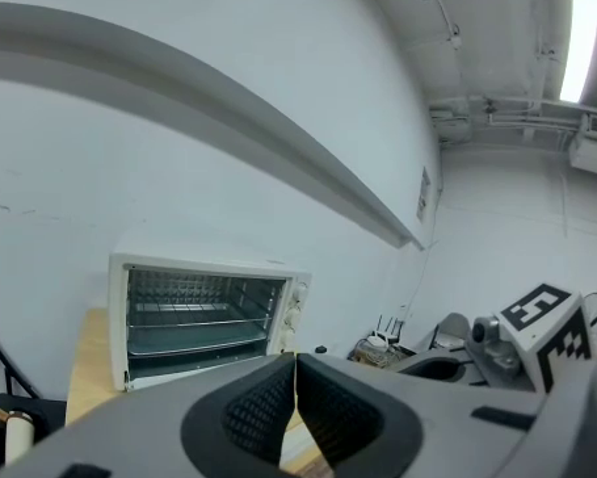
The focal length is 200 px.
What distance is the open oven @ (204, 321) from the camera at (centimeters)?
46.3 cm.
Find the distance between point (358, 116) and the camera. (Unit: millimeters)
976 mm.
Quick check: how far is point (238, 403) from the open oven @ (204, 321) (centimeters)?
48.7 cm.
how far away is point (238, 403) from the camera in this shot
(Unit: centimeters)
5.9 cm.
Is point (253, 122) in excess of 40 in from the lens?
No.
